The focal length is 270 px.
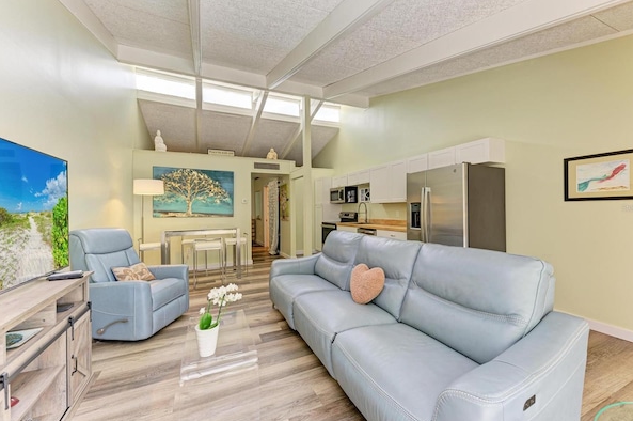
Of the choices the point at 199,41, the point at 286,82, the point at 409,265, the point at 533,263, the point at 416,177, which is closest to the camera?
the point at 533,263

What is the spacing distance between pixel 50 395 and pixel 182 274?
5.10ft

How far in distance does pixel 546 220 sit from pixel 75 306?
14.4 ft

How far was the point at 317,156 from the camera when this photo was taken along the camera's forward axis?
795cm

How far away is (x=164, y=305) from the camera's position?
2696 mm

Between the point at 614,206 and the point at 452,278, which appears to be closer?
the point at 452,278

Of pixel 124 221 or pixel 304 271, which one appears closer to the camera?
pixel 304 271

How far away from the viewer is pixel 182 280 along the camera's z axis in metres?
3.03

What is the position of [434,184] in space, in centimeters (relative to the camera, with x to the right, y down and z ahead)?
(153, -34, 348)

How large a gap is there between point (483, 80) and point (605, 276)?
257 centimetres

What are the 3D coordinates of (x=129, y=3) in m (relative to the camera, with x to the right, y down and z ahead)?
(-2.00, -2.21, 2.90)

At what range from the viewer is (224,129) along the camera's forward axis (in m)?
6.68

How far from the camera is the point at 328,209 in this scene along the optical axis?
6526mm

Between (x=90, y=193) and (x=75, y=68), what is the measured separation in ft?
4.30

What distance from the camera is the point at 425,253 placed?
1949mm

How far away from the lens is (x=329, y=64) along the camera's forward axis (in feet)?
12.5

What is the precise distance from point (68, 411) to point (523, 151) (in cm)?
458

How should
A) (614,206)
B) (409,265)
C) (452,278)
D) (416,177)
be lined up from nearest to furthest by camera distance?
1. (452,278)
2. (409,265)
3. (614,206)
4. (416,177)

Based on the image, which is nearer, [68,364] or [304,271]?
[68,364]

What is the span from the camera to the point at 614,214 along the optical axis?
8.25 ft

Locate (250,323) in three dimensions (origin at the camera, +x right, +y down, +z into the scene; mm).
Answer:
(-700, 1193, 2904)

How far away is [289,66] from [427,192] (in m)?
2.54

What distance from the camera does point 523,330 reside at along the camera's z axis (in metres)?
1.30
